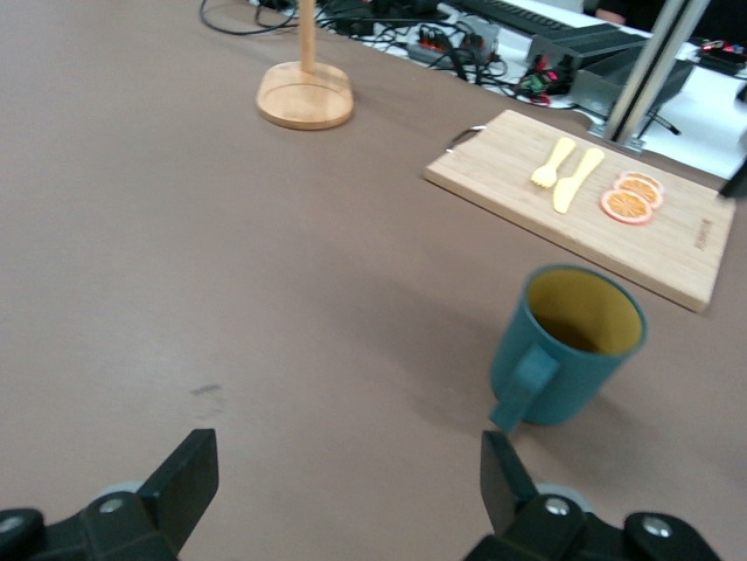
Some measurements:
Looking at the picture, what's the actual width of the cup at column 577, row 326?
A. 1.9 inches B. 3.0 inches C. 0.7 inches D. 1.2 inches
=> B.
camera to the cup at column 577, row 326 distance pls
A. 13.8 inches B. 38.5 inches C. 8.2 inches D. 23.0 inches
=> A.
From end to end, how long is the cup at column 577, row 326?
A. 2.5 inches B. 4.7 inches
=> B.
